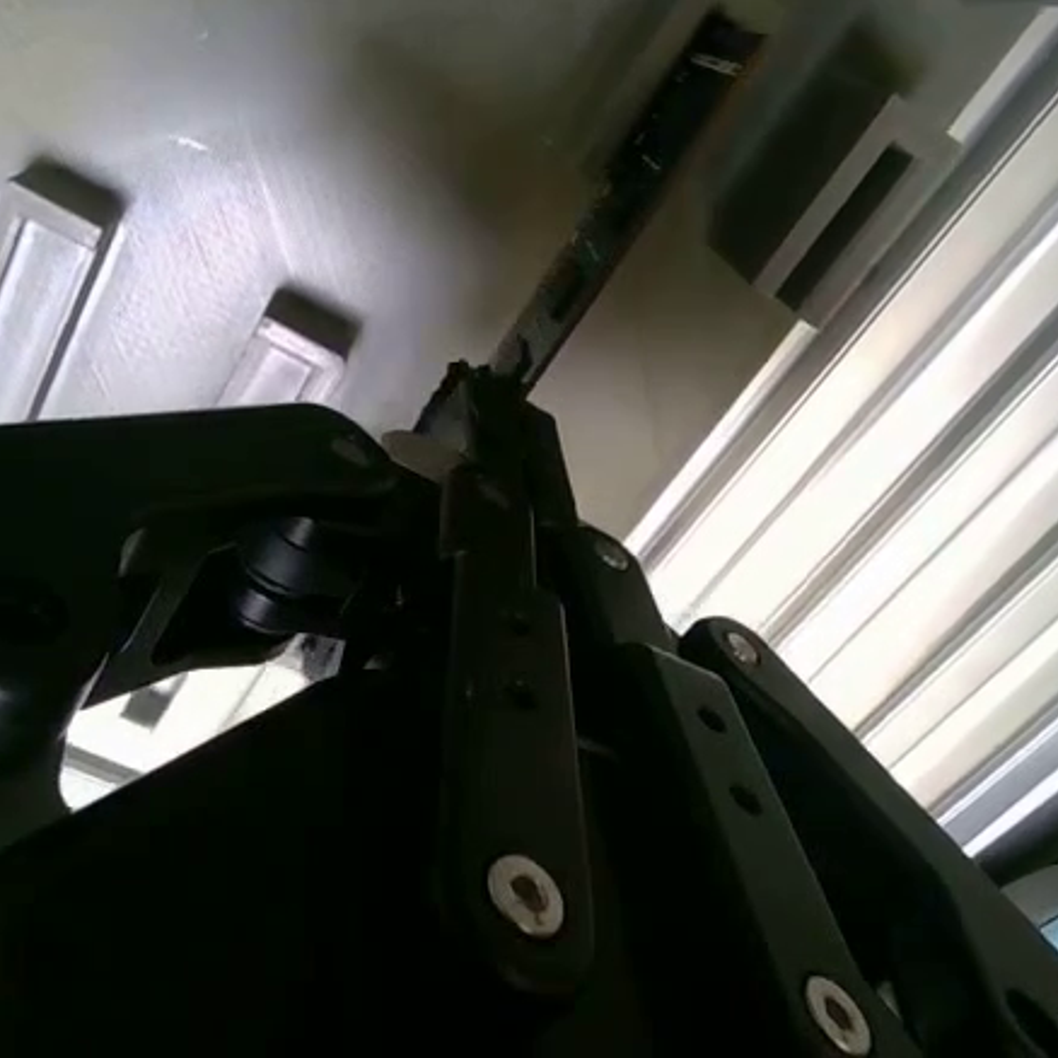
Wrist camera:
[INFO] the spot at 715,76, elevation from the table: 24 millimeters
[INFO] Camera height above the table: 176 millimeters
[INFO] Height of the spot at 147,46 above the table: 0 millimeters
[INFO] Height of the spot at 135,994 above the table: 141 millimeters
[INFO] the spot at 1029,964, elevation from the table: 129 millimeters
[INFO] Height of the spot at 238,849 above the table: 129 millimeters
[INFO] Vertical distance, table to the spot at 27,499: 104 millimeters
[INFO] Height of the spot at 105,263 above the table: 0 millimeters
